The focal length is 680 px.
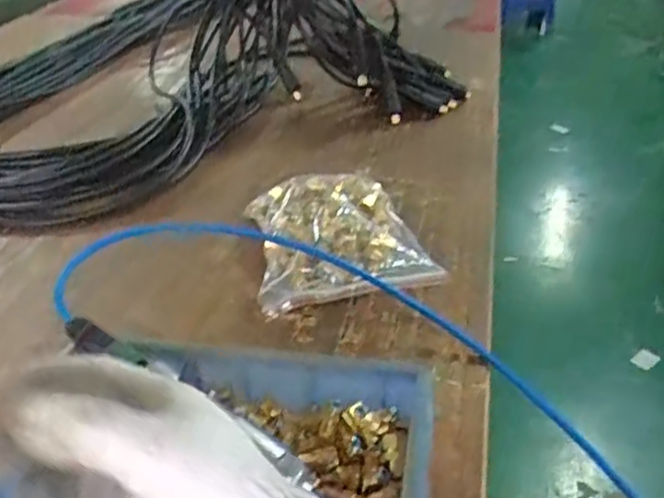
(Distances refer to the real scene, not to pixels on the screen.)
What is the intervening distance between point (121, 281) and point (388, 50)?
0.649 metres

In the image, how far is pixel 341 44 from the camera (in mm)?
1121

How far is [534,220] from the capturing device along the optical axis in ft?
7.107

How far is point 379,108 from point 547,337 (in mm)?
974

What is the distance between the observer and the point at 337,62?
3.819ft

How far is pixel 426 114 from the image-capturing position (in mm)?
1175

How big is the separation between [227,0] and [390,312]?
33.13 inches

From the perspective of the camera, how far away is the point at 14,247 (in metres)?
0.826

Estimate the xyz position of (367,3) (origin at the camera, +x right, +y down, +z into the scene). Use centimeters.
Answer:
(7.5, -51.9, 144.3)

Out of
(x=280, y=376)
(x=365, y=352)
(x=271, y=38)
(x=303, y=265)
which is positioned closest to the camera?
(x=280, y=376)

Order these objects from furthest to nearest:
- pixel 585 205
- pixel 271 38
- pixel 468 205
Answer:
pixel 585 205, pixel 271 38, pixel 468 205

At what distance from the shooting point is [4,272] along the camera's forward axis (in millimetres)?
773

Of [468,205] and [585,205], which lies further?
[585,205]

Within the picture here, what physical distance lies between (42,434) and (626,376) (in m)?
1.645

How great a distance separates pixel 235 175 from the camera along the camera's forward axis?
38.50 inches

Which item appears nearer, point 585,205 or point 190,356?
point 190,356

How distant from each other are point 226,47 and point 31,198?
1.771 ft

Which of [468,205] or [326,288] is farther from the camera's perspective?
[468,205]

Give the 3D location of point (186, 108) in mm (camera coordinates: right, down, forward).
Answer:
(-234, -226, 1100)

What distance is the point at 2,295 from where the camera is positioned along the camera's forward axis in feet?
2.434

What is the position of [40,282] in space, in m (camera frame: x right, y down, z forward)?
(-0.320, 0.037, 0.752)

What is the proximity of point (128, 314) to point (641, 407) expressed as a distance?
1.405m

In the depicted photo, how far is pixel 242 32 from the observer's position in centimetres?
130.6
